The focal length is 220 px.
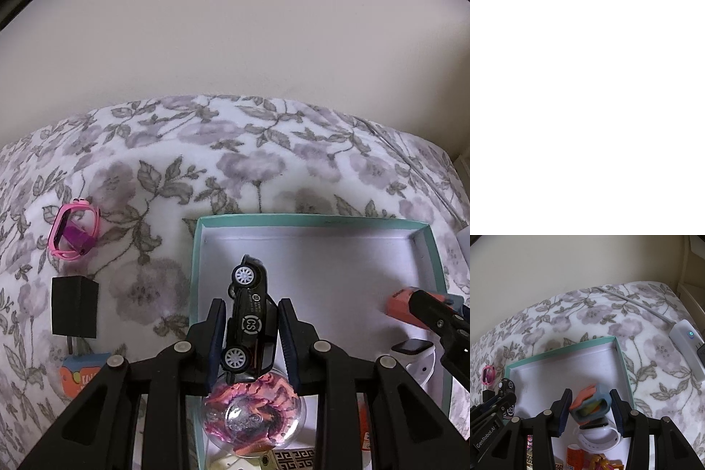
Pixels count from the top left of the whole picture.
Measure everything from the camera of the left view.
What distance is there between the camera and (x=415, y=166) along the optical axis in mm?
245

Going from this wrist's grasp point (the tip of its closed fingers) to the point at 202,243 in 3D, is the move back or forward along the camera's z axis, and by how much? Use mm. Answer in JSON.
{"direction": "forward", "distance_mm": 50}

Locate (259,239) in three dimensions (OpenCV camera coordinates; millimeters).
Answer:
(21, 4, 189)

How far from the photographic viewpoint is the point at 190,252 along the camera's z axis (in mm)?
189

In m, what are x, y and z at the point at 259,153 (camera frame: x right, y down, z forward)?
(0.027, -0.093, 0.238)

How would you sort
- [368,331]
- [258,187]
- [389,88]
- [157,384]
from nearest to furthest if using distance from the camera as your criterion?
[157,384] < [368,331] < [258,187] < [389,88]

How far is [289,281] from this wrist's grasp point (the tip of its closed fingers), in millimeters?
58

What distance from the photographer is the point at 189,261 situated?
18.5 cm

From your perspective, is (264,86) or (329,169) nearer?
(329,169)

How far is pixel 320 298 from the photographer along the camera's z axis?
6.58 inches

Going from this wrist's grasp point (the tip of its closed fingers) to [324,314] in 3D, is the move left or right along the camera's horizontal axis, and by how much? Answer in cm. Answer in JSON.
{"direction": "right", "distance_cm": 6.3}

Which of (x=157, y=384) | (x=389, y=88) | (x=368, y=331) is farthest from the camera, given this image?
(x=389, y=88)

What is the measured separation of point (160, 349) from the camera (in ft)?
0.501

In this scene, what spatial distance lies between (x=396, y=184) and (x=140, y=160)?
0.318 metres

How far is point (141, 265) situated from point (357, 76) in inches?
15.44

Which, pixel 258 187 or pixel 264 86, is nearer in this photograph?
pixel 258 187

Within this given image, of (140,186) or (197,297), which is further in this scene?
(140,186)

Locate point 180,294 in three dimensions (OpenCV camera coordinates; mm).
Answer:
(-44, 48, 173)

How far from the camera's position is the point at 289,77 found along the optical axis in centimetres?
27.1

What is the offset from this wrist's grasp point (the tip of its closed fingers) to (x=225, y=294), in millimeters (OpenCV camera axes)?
(-17, 3, 42)

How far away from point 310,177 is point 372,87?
23.1 centimetres

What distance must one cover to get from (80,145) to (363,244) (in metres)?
0.399

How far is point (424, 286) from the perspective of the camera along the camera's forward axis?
166 mm

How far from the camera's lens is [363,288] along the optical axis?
0.557ft

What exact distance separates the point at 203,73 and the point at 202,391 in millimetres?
373

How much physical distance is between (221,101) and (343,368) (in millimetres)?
340

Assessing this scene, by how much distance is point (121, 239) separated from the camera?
19.4 cm
